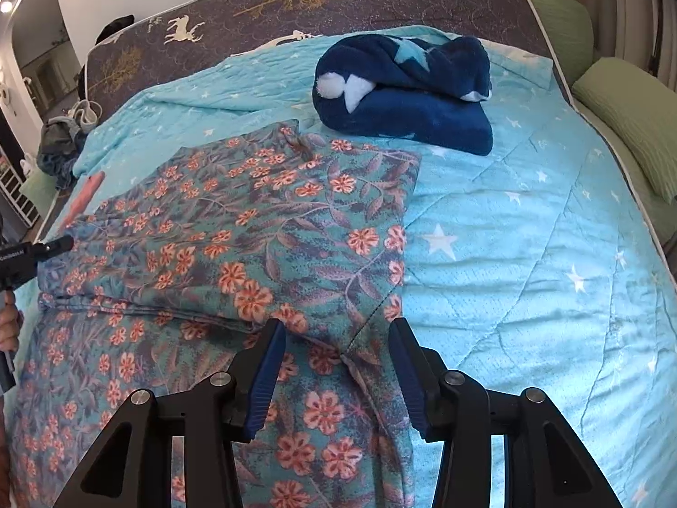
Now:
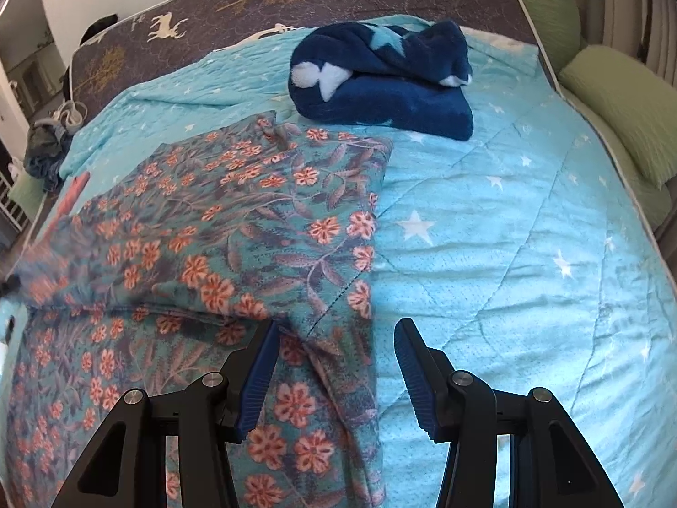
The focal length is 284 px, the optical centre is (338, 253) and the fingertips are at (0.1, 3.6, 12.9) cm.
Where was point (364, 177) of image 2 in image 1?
[402, 191]
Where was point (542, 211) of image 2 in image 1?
[557, 226]
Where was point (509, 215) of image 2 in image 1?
[526, 230]
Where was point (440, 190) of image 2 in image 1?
[462, 205]
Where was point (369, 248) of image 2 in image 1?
[402, 262]
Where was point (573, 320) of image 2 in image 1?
[585, 334]
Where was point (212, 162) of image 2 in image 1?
[234, 168]
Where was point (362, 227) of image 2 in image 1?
[398, 242]
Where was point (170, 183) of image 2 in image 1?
[192, 188]
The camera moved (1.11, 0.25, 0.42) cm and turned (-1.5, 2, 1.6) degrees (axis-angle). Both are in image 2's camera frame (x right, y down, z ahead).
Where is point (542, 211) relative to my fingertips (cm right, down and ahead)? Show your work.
In image 1: (557, 226)
Lens distortion: too large to triangulate
Depth by eye ≈ 21.3 cm
Right of the camera ≈ 19.1 cm
Down from the camera ≈ -4.0 cm
From the fingertips = (right, down, depth) − fingertips = (19.1, -4.0, 21.3) − (0.1, 3.6, 12.9) = (19.0, -7.6, 8.4) cm
If I closed now, would that point be between the fingertips? no
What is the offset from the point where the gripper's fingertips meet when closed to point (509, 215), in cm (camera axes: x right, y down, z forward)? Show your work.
In image 1: (526, 230)
Lens distortion: too large to triangulate
Depth by eye ≈ 20.2 cm
Right of the camera ≈ 14.1 cm
Down from the camera ≈ -3.2 cm
From the fingertips = (right, down, depth) − fingertips = (14.1, -3.2, 20.2) − (0.1, 3.6, 12.9) = (14.0, -6.8, 7.3) cm
If I closed now, would that point be between the fingertips? no
